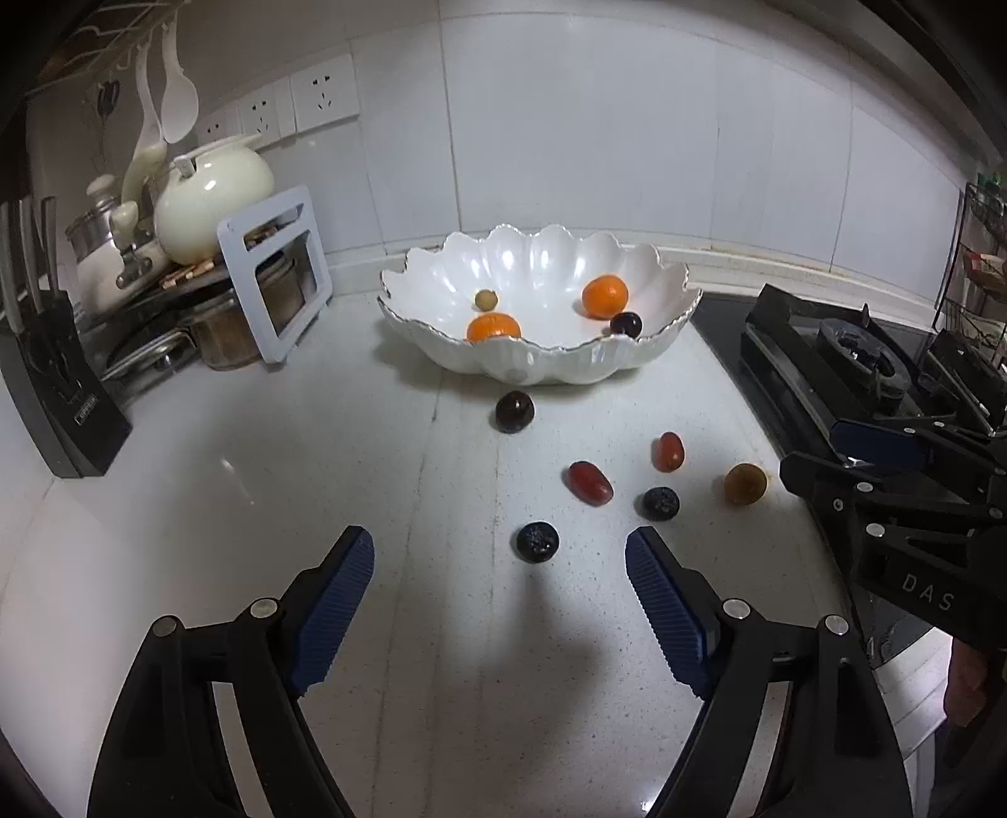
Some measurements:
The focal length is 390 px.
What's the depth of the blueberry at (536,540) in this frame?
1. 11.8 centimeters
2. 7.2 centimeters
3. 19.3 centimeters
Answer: 3. 19.3 centimeters
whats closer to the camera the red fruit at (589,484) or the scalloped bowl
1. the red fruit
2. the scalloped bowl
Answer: 1. the red fruit
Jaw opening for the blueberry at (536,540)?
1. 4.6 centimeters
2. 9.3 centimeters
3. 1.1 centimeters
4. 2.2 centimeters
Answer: 4. 2.2 centimeters
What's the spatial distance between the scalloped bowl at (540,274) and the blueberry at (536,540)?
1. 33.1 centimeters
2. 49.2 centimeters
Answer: 1. 33.1 centimeters
